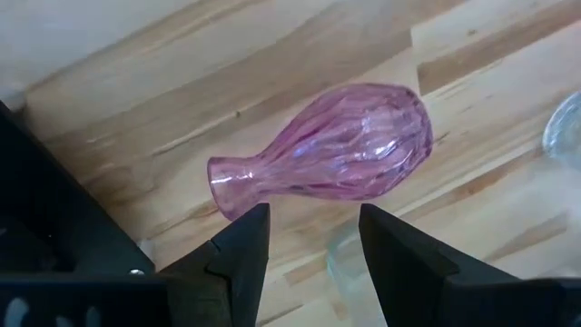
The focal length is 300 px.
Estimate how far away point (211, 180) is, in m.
0.15
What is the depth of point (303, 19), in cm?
15.2
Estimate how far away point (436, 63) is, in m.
0.18
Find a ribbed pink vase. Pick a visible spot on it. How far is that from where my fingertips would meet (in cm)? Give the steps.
Where the fingertips would meet: at (319, 217), depth ~ 11.0 cm
Ribbed pink vase: at (351, 145), depth ~ 13.5 cm
Forward = object depth - fingertip depth = 13.5 - 11.0 = 2.5 cm
Right of the fingertips ~ 1.7 cm
Down from the fingertips ~ -2.8 cm
Straight-line distance = sqrt(forward**2 + right**2 + down**2) = sqrt(2.5**2 + 1.7**2 + (-2.8)**2) = 4.1 cm
